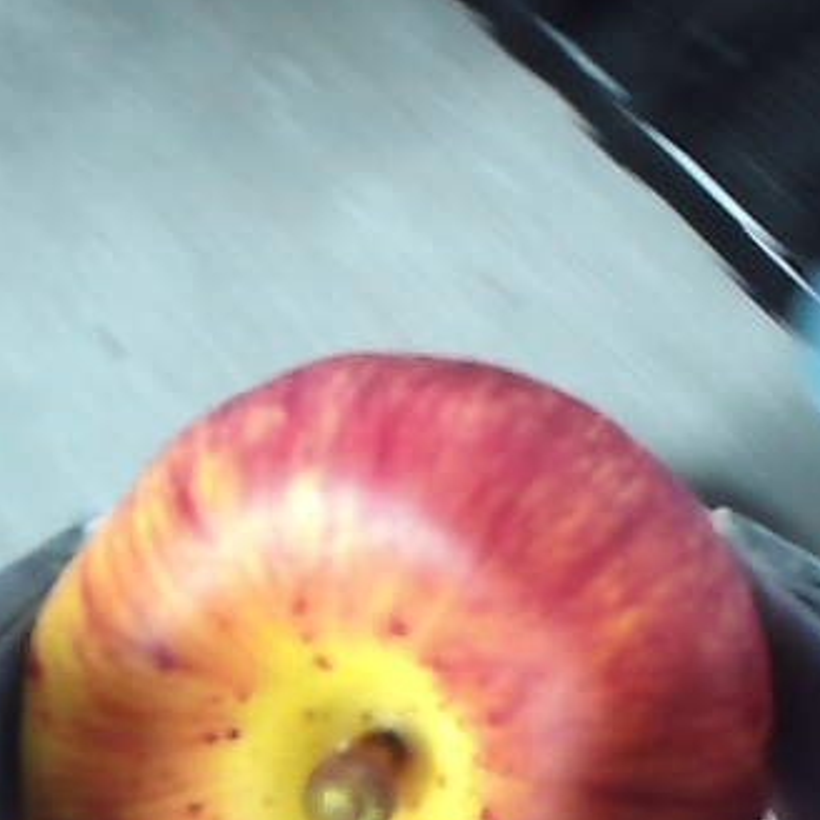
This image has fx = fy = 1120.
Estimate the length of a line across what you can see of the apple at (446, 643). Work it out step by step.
Physical span ≈ 6.3 cm
Endpoints: (31, 643), (763, 643)
Span in the image = 763 − 31 = 732 px
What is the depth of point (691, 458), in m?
0.327
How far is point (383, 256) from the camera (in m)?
0.347
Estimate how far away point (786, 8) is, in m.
0.346
